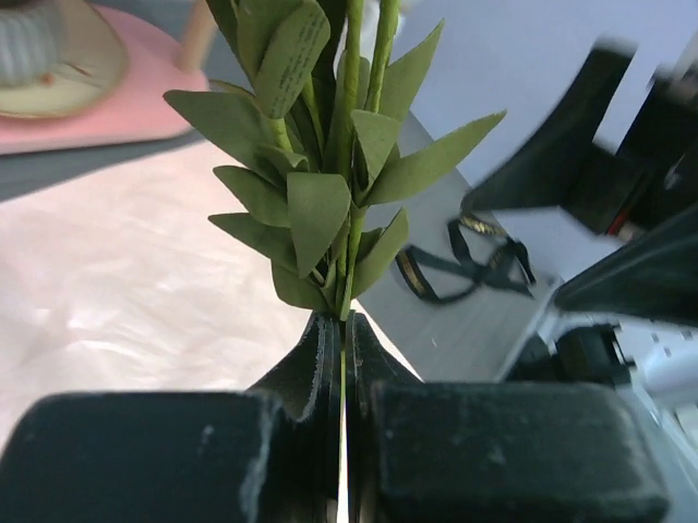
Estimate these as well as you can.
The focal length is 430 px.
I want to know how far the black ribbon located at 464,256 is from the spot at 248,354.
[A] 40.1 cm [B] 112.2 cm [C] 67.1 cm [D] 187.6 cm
[A]
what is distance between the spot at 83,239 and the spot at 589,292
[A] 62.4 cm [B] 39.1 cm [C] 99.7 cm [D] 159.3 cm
[B]
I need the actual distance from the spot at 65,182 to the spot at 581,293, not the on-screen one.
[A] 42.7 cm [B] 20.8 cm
[A]
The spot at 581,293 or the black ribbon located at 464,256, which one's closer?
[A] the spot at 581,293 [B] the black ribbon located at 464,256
[A]
